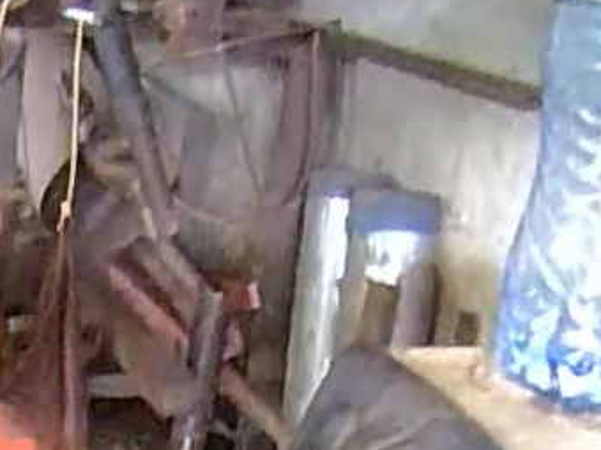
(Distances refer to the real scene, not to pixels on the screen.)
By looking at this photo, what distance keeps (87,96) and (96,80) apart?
0.053 feet

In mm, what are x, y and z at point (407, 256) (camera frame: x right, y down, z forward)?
(94, 27, 1049)

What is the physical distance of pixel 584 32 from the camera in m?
0.45

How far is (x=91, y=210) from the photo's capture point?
1.45m

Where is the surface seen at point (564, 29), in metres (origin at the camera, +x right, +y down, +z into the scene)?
(0.103, -0.079, 0.459)

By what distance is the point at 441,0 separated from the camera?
1076mm

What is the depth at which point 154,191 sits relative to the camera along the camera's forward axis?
3.220ft

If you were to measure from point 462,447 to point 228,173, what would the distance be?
1.11m

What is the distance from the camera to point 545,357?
49.1 cm

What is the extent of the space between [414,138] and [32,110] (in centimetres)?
39.9

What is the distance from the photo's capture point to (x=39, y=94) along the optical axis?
1092mm

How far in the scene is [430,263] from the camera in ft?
3.61

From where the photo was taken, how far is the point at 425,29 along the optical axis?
1.11 m

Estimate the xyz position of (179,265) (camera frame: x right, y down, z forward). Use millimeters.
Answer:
(-147, 49, 1340)

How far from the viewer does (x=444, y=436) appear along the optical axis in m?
0.44

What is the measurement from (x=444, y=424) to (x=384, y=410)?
0.03 metres
